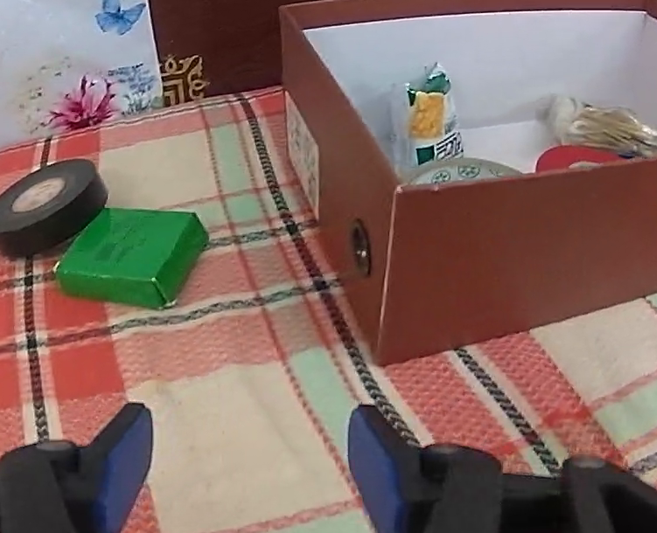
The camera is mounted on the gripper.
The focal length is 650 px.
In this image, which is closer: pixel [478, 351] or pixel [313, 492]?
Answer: pixel [313, 492]
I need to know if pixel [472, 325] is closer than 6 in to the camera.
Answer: no
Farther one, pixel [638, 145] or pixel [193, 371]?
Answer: pixel [638, 145]
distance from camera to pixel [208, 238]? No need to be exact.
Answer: roughly 13 in
